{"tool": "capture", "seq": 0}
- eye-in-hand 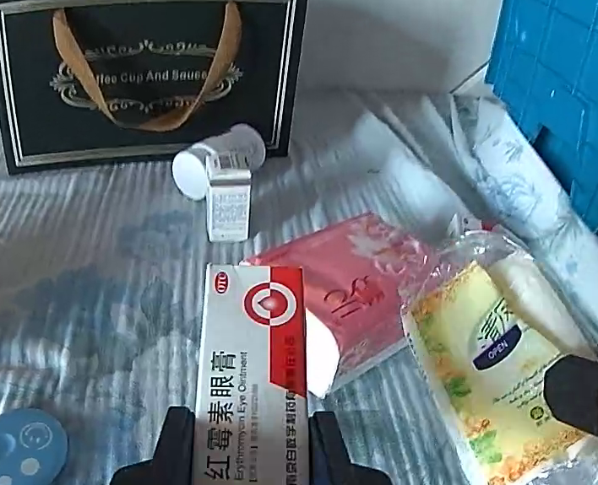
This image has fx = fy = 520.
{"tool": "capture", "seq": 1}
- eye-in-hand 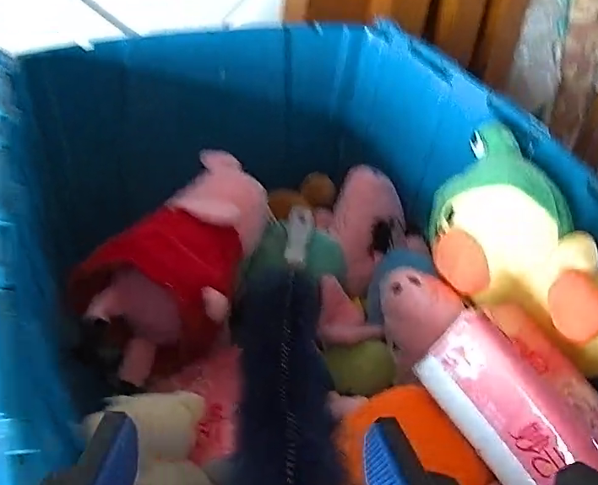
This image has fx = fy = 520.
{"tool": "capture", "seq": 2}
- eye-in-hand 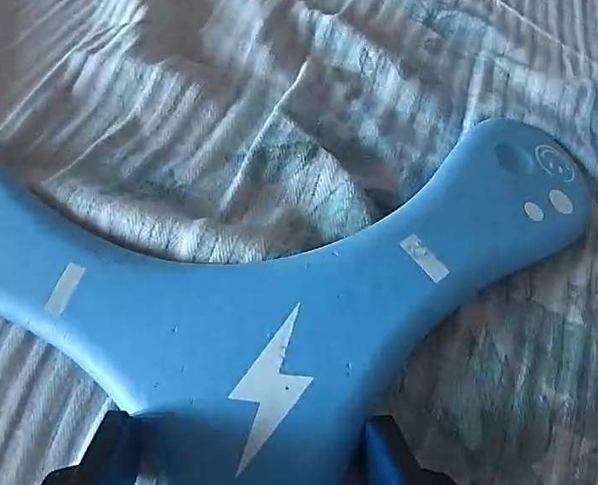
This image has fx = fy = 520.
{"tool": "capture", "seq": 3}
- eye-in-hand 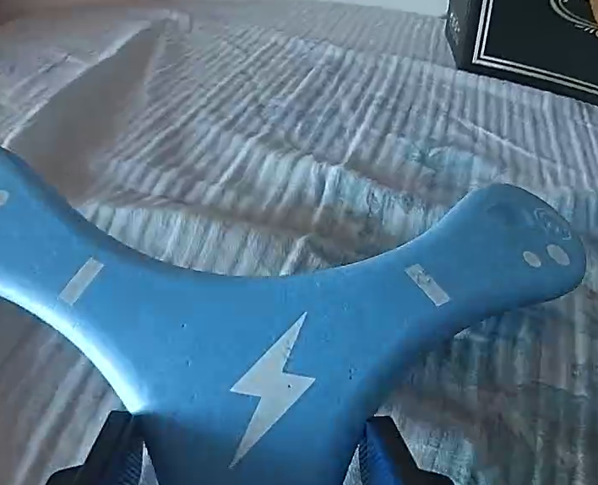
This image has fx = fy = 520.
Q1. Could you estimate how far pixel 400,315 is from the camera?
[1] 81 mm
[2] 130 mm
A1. [2] 130 mm

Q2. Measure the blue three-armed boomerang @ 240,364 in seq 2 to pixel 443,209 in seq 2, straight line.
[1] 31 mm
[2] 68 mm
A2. [2] 68 mm

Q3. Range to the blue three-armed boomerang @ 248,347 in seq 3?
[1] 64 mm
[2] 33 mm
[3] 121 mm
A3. [3] 121 mm

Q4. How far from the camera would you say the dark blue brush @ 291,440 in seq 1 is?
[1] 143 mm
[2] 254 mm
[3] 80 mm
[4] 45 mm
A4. [2] 254 mm

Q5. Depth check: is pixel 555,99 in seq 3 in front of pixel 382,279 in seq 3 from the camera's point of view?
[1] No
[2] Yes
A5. [1] No

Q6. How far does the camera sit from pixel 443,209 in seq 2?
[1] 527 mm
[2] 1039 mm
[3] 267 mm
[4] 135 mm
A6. [4] 135 mm

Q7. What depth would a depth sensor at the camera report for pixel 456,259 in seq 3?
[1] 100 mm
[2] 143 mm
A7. [2] 143 mm

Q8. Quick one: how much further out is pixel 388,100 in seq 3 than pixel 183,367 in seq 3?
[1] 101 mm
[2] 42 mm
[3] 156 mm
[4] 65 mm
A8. [3] 156 mm

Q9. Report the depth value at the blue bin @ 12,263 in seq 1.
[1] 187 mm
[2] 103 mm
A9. [1] 187 mm

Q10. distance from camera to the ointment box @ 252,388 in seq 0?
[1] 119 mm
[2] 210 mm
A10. [1] 119 mm

